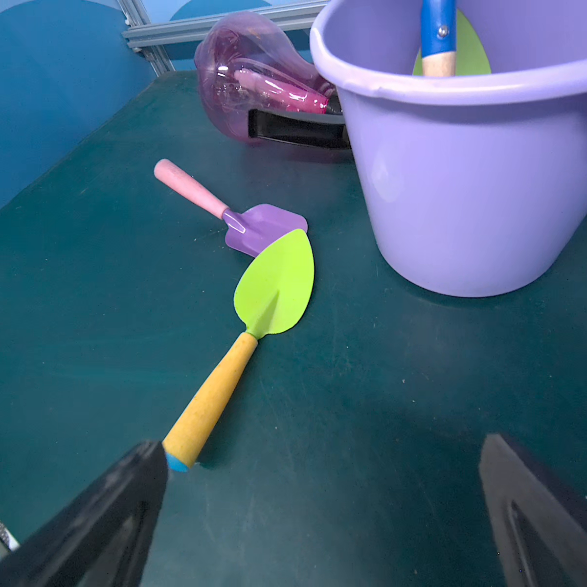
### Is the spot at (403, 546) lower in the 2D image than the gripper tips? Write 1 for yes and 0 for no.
1

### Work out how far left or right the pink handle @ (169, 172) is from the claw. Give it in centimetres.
Left 17.0cm

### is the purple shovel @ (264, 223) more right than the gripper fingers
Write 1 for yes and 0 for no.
0

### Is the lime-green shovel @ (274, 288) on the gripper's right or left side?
Left

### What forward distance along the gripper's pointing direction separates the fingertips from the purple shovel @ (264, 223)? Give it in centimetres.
30.3cm

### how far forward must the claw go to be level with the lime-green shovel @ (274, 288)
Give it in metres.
0.222m

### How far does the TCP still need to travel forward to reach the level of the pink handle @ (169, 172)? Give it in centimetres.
33.6cm

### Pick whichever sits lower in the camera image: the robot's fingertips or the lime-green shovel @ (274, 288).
The robot's fingertips

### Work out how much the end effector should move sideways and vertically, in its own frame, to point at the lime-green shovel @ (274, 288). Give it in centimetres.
Left 4.0cm; down 6.1cm

